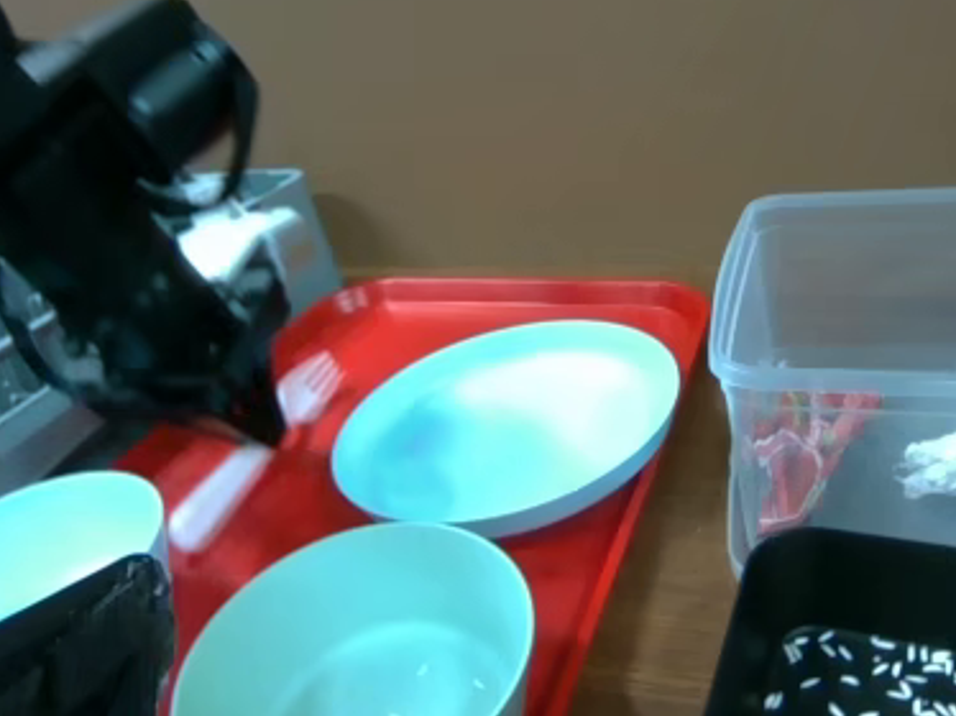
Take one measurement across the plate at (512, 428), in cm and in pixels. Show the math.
Real span ≈ 18.6 cm
Edges: (340, 488), (677, 375)
Apparent span = √((677 − 340)² + (488 − 375)²) = 355 px
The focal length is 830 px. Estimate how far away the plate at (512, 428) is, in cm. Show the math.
Distance = focal length × real span ÷ apparent span = 830 × 18.6 ÷ 355 = 43.5 cm
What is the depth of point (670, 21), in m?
0.545
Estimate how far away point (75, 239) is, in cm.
32.3
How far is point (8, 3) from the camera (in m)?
0.692
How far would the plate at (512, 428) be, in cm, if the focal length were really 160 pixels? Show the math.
Distance = focal length × real span ÷ apparent span = 160 × 18.6 ÷ 355 = 8.4 cm
